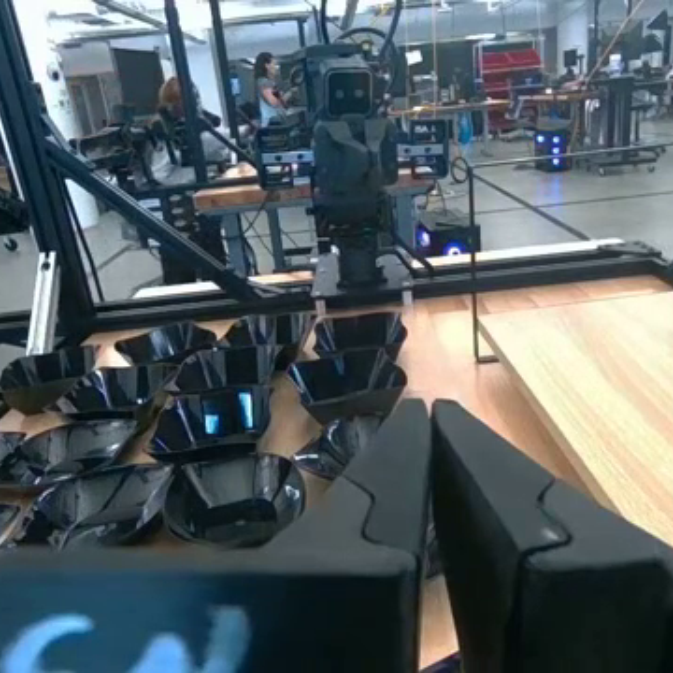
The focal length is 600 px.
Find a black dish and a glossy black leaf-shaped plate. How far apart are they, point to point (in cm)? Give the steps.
Black dish: pixel (236, 496), depth ≈ 37.3 cm
Glossy black leaf-shaped plate: pixel (73, 449), depth ≈ 43.0 cm
Offset across the image ≈ 13.1 cm
Depth offset = 43.0 - 37.3 = 5.7 cm
Total distance = √(offset across the image² + depth offset²) = √(13.1² + 5.7²) = 14.3 cm
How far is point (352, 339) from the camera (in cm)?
59.9
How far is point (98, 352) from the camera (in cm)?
57.9
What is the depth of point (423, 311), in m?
0.709
